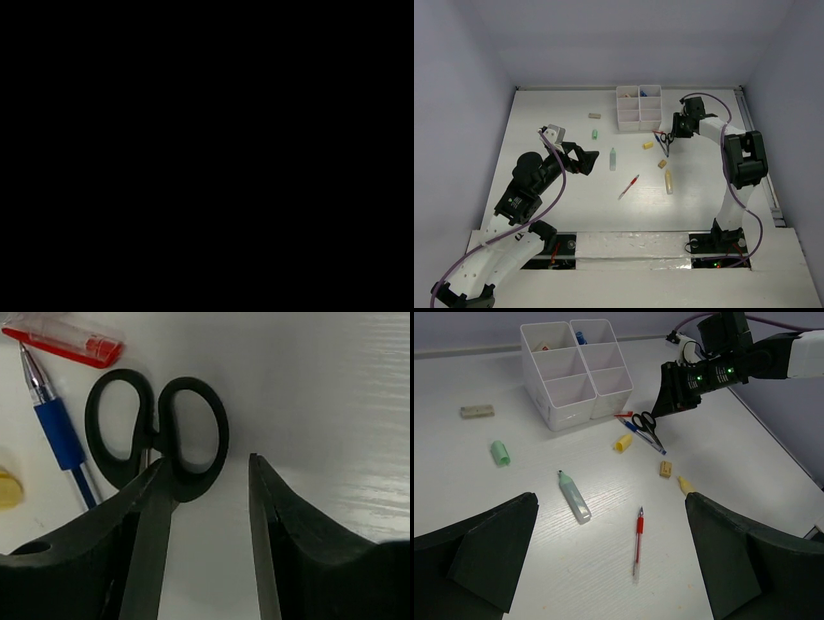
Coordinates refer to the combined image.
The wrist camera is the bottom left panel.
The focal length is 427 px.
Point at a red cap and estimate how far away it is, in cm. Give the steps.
Location: (61, 347)
Opposite edges: (57, 355), (67, 323)
Size in the image = √((67 - 57)² + (355 - 323)²) = 34 px
Actual size ≈ 1.3 cm
Depth = focal length · actual size / size in the image = 427 · 1.3 / 34 = 16.3 cm
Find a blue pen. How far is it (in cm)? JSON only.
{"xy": [56, 434], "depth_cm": 17.3}
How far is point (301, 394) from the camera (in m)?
0.153
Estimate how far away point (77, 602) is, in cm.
5.4
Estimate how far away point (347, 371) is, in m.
0.147
